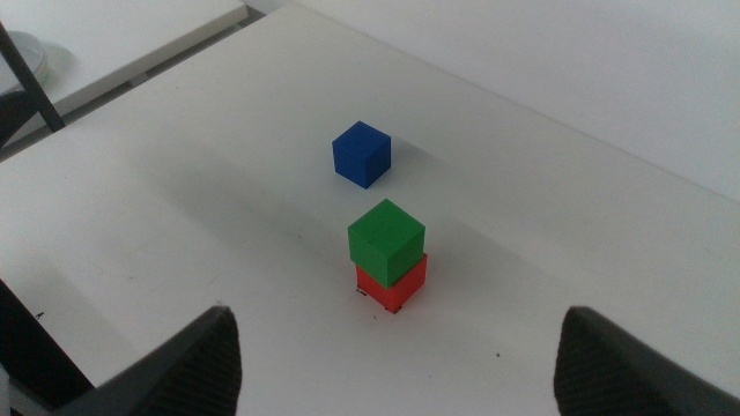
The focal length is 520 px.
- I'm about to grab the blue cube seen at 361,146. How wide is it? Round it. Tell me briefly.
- 3 inches wide.
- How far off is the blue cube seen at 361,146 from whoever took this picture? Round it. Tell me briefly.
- Roughly 23 inches.
